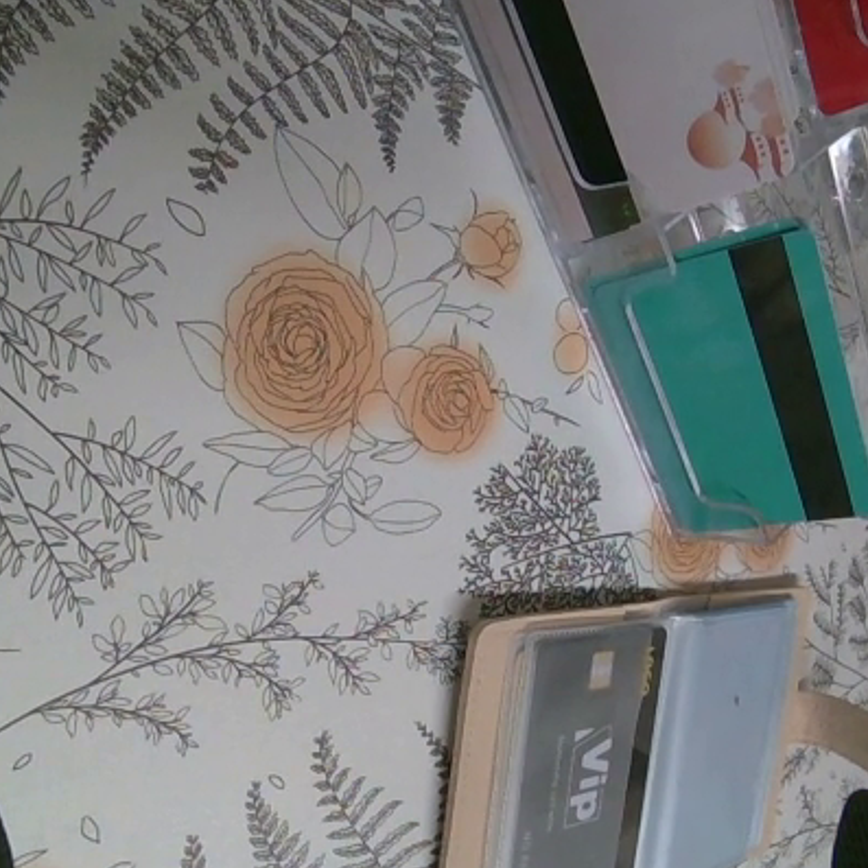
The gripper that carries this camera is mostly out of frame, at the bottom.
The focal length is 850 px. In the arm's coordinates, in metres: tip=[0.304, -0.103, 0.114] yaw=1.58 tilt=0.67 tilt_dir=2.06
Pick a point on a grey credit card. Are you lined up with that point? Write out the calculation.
Grey credit card: at (593, 674)
Spot straight below the gripper: (135, 626)
Offset right in the picture ≈ 0.125 m
Offset up in the picture ≈ -0.033 m
Picture right, in the arm's axes = (cos(yaw), sin(yaw)) = (cos(1.58), sin(1.58)) = (-0.009, 1.000)
Picture up, in the arm's axes = (-sin(yaw), cos(yaw)) = (-1.000, -0.009)
Move = offset right × picture right + offset up × picture up = 0.125 × (-0.009, 1.000) + (-0.033) × (-1.000, -0.009) = (0.032, 0.125) m
Goal = tip + move = (0.304, -0.103) + (0.032, 0.125) = (0.336, 0.022) m
Distance to move = √(0.032² + 0.125²) = 0.129 m
Lined up (within 0.02 m)? 0.129 ≥ 0.02, so no
